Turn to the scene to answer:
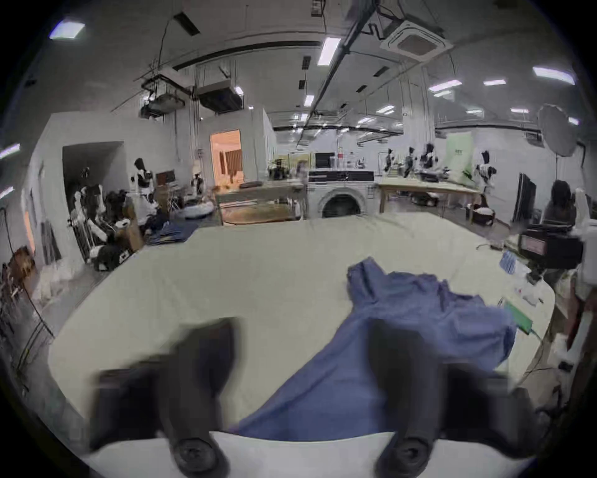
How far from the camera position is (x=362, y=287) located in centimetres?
43.7

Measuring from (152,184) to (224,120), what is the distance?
3736mm

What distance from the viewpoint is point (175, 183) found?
14.521 ft

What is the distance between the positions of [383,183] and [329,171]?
1.630 ft

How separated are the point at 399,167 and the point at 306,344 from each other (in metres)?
7.097

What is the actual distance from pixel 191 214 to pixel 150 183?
3.783 feet

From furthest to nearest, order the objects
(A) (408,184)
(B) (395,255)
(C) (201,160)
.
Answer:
(C) (201,160), (A) (408,184), (B) (395,255)

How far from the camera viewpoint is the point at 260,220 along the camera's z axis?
1.593m

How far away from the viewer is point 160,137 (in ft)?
12.391

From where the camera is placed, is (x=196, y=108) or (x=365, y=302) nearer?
(x=365, y=302)

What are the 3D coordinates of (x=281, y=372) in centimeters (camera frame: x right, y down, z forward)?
(-3.1, 23.8, 25.9)

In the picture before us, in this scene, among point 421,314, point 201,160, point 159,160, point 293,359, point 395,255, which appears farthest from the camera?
point 201,160

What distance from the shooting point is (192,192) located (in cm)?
322.9

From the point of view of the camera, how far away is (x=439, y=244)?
2.133ft

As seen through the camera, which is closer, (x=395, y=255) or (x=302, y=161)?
(x=395, y=255)

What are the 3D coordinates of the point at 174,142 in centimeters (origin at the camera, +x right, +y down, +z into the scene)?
(-412.5, -323.3, 434.4)

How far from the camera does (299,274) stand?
0.542 metres

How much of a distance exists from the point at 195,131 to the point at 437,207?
757.9 centimetres

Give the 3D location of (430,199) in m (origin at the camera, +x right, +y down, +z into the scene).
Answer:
(3.145, -0.954, 3.417)

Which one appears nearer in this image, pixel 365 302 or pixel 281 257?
pixel 365 302

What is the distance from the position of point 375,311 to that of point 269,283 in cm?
30.3

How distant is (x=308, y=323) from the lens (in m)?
0.365

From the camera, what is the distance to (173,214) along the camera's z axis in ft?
12.273
